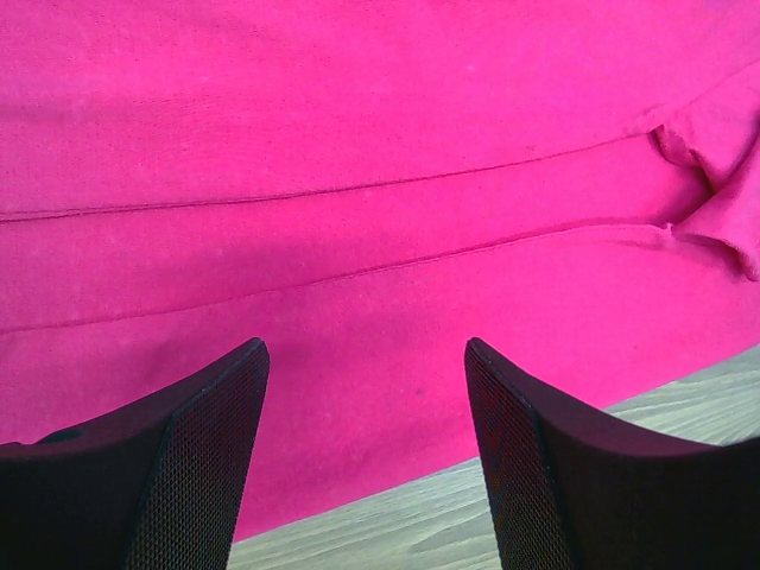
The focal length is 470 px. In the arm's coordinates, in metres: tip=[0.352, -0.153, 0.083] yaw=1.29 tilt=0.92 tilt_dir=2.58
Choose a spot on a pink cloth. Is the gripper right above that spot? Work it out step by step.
Pink cloth: at (365, 187)
Where the gripper would land: (319, 323)
Error right in the image: about 0.023 m
Error up in the image: about 0.065 m
Image right, in the arm's axes = (cos(yaw), sin(yaw)) = (cos(1.29), sin(1.29)) = (0.277, 0.961)
Image up, in the arm's axes = (-sin(yaw), cos(yaw)) = (-0.961, 0.277)
Move = error right * image right + error up * image up = 0.023 * (0.277, 0.961) + 0.065 * (-0.961, 0.277) = (-0.056, 0.040) m
Goal = tip + move = (0.352, -0.153) + (-0.056, 0.040) = (0.296, -0.113) m
Distance to move = sqrt((-0.056)^2 + 0.040^2) = 0.069 m
Lined up (within 0.02 m)? 0.069 >= 0.02, so no
